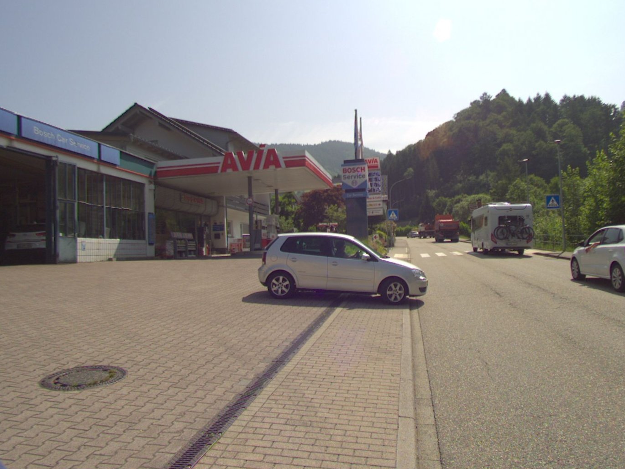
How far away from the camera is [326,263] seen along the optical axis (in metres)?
9.77

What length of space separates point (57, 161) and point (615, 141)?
78.4 ft

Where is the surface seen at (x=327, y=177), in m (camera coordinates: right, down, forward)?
(0.91, -3.39, 27.87)

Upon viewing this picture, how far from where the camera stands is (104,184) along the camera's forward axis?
1995 centimetres

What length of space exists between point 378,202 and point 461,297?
20.9 m

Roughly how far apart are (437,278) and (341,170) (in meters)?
7.68

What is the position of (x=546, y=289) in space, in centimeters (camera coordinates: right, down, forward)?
(541, 125, 1030)

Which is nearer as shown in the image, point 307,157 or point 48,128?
point 48,128

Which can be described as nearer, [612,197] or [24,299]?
[24,299]

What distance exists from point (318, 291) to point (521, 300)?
13.8 ft

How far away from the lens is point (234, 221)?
36.2m

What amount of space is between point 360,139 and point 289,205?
38.0 m

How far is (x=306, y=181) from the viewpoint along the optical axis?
26.5m

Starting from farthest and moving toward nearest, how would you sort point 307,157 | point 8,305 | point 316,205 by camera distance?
point 316,205, point 307,157, point 8,305

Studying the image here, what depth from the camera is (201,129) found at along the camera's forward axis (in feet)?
110

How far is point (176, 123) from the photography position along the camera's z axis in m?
33.8

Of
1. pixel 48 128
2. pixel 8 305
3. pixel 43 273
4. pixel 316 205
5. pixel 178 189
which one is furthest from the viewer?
pixel 316 205

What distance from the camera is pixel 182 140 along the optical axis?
31.9m

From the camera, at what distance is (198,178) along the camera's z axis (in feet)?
78.7

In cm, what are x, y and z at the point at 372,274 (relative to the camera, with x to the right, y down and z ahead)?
(128, 82, 968)

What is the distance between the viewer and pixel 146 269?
603 inches

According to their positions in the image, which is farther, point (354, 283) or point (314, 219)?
point (314, 219)

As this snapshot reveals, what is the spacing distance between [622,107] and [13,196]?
28.4 m
